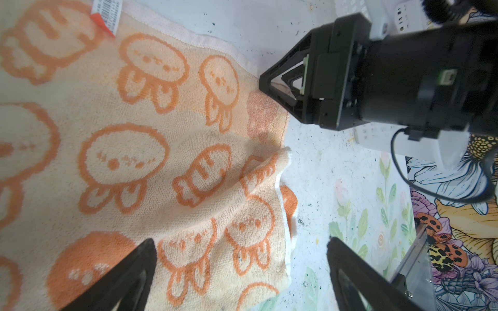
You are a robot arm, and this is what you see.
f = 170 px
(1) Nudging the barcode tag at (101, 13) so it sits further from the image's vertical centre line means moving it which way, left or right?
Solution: left
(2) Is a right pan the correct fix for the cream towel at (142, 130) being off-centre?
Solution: no
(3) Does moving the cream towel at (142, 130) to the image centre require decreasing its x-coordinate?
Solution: no
